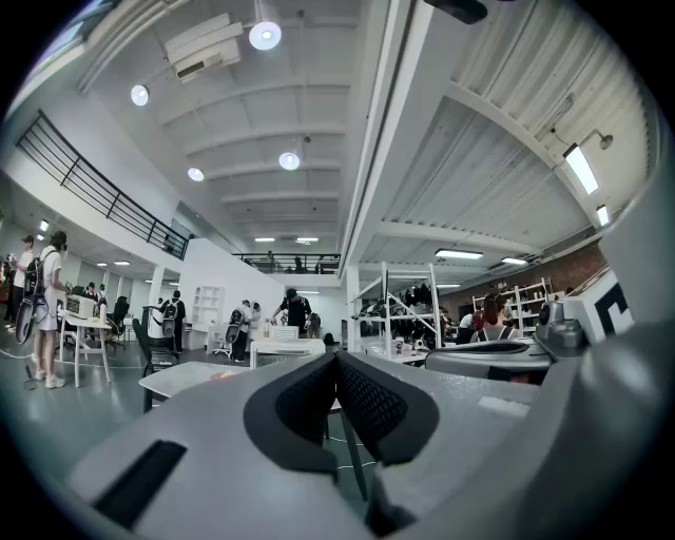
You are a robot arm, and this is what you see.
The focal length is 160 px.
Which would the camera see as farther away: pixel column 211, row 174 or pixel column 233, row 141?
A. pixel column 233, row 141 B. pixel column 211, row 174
B
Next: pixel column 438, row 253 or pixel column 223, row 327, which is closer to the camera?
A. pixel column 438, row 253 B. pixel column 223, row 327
A
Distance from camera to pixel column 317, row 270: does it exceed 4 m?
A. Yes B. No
A
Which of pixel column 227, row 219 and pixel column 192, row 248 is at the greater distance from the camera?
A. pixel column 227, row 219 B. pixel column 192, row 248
A
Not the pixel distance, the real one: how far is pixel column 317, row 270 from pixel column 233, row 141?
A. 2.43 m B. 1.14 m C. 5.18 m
C
